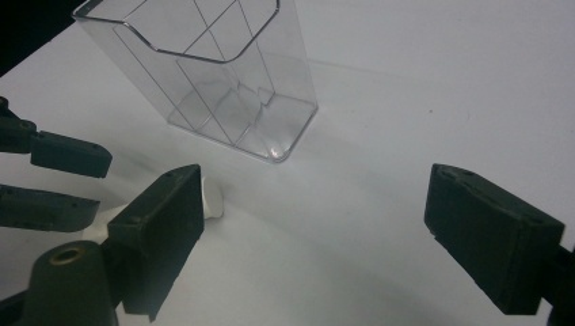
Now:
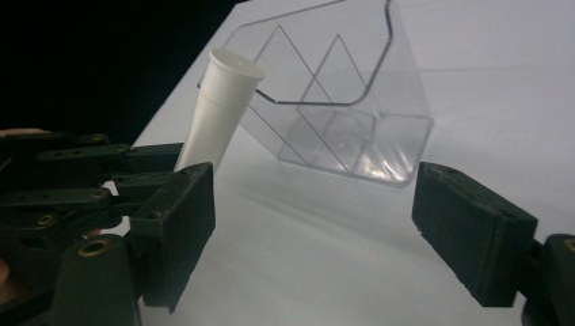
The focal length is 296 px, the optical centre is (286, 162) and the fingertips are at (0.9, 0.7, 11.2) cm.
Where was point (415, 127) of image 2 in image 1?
[301, 110]
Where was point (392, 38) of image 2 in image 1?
[279, 6]
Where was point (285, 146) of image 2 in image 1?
[176, 111]
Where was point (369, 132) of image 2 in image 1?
[256, 108]
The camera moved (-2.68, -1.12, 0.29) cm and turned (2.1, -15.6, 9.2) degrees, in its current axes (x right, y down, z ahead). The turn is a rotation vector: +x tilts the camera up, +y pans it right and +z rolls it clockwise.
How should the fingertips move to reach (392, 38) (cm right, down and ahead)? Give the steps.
In image 1: (279, 6)
Lens distortion: small
With the camera's turn undone = (279, 6) rotated by (-2.1, 15.6, -9.2) degrees = (336, 13)
Disparity in x = 336 - 392 = -56 px
Pixels from centre = 336 - 286 = 50 px
Depth = (focal length * move right - pixels from centre * move ahead) / disparity = (296 * (-2.68) - 50 * 0.29) / (-56) = (-793.28 - 14.5) / (-56) = -807.78 / (-56) = 14.4 cm
Right of the camera = (x - centre x) * depth / focal length = (392 - 286) * 14.4 / 296 = 5.2 cm
Down from the camera = (y - centre y) * depth / focal length = (38 - 162) * 14.4 / 296 = -6.0 cm
Offset = (right, down, depth) - fingertips = (5.2, -6.0, 14.4) - (0.9, 0.7, 11.2) = (4.3, -6.7, 3.2) cm
Between the fingers? no
